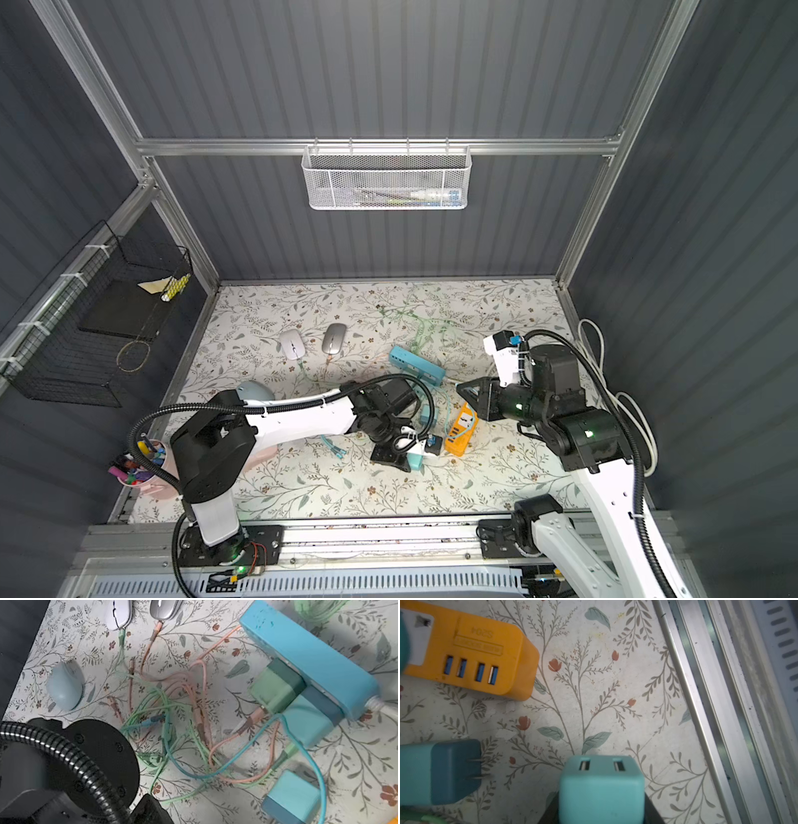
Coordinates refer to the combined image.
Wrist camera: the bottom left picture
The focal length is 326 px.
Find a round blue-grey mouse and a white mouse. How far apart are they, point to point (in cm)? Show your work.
Round blue-grey mouse: at (64, 684), depth ≈ 59.3 cm
White mouse: at (121, 600), depth ≈ 58.1 cm
Gap in the image plane ≈ 17.3 cm
Depth gap = 59.3 - 58.1 = 1.2 cm
Distance = √(gap in the image plane² + depth gap²) = √(17.3² + 1.2²) = 17.3 cm
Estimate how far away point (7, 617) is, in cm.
78.0
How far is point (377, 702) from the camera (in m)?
0.298
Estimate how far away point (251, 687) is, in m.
0.364
